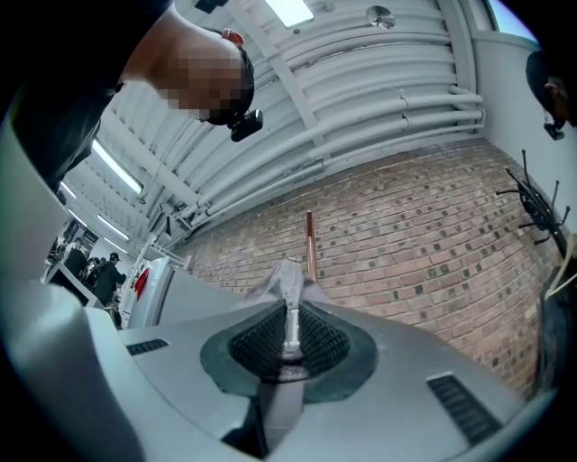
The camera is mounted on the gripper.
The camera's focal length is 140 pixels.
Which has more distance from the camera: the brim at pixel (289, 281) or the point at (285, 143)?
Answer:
The point at (285, 143).
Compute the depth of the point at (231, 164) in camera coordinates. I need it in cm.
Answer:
150.7 cm.
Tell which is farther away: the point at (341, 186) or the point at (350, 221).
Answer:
The point at (341, 186).
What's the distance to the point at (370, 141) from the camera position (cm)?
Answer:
98.3 cm.
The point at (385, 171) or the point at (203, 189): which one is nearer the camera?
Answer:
The point at (385, 171).
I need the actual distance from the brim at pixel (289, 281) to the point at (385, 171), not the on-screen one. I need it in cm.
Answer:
123.0 cm.
